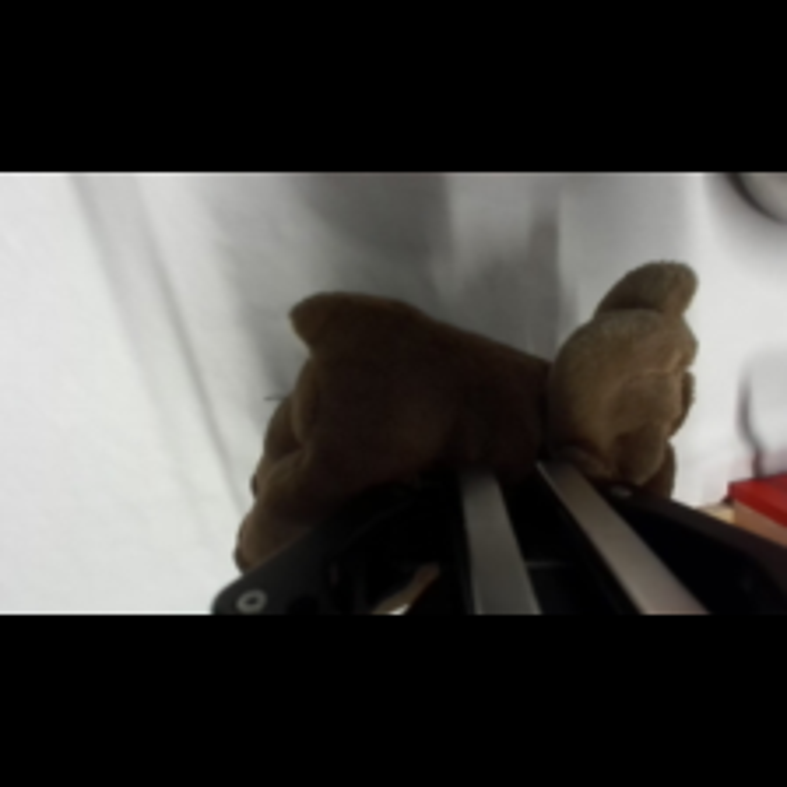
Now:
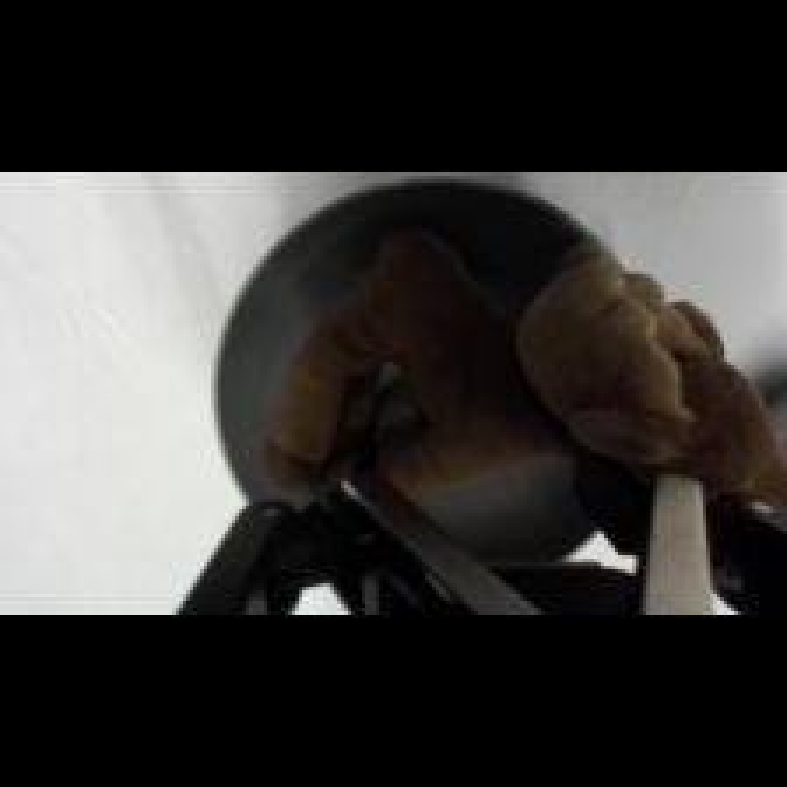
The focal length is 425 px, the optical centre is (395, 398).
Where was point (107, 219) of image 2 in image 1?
out of view
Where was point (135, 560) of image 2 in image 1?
out of view
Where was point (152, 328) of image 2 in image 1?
out of view
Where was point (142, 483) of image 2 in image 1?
out of view
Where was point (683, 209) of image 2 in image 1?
out of view
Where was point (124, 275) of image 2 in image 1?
out of view
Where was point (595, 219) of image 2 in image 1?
out of view
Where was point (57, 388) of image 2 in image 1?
out of view
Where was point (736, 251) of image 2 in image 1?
out of view
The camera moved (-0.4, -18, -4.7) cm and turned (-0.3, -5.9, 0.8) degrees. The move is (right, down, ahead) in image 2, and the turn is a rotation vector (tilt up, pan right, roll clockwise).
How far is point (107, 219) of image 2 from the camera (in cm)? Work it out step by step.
Same point in image 1: out of view, so can't triangulate
Depth by eye ≈ 20.8 cm
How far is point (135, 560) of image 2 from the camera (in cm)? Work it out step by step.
Same point in image 1: out of view, so can't triangulate
Depth by eye ≈ 26.4 cm
